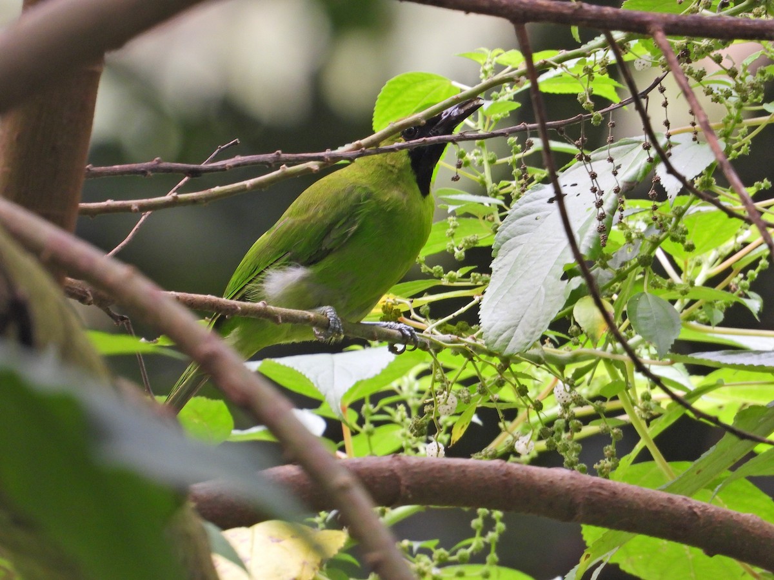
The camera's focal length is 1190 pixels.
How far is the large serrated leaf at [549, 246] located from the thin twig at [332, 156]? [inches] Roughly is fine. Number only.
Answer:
4
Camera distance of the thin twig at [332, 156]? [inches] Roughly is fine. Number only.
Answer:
19
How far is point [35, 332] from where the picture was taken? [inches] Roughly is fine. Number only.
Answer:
13
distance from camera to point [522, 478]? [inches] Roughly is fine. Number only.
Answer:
17
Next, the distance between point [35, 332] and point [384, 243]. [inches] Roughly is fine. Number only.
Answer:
16
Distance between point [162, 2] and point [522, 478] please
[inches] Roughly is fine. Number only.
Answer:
8
